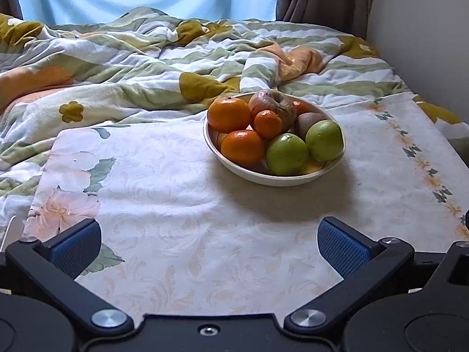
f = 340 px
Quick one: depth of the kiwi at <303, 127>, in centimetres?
44.0

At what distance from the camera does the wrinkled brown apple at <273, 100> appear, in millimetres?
443

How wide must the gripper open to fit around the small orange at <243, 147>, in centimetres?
5.0

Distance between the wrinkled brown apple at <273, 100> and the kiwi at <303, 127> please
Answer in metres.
0.054

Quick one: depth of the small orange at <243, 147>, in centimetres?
39.8

